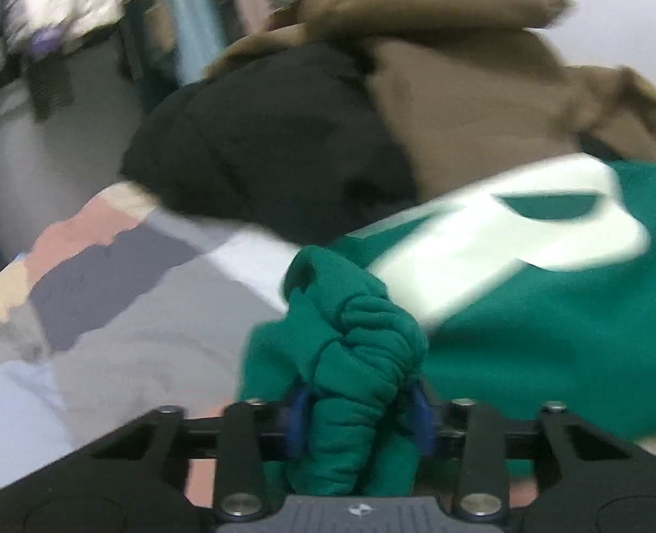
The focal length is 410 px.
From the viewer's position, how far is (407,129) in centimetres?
31.8

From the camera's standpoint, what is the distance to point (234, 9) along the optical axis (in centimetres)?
113.5

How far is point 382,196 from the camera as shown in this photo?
319 millimetres

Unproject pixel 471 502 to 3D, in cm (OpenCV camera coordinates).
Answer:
(2.4, 4.0, 5.8)

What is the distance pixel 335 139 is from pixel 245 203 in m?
0.111

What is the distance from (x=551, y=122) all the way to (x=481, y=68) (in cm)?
8.6

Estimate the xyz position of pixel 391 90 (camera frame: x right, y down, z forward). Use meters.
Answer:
(0.054, -0.160, 0.342)

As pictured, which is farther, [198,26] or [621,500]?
[198,26]

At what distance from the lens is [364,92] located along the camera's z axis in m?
0.363

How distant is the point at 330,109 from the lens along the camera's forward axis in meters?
0.347

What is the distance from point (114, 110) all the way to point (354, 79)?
124.2 cm

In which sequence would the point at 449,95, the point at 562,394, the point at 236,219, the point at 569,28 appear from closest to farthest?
the point at 562,394, the point at 449,95, the point at 236,219, the point at 569,28

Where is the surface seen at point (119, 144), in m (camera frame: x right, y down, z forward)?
(-0.769, -0.455, 1.315)

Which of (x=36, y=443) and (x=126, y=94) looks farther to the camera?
(x=126, y=94)

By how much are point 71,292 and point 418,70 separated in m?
0.406

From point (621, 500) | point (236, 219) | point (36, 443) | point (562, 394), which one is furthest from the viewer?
point (236, 219)

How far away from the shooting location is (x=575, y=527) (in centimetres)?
4.6

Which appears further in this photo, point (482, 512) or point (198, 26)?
point (198, 26)

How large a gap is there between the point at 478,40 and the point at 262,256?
30.0 cm

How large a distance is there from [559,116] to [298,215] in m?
0.256

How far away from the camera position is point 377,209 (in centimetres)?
32.0

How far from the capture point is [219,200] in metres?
0.408

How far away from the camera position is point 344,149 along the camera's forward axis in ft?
1.079
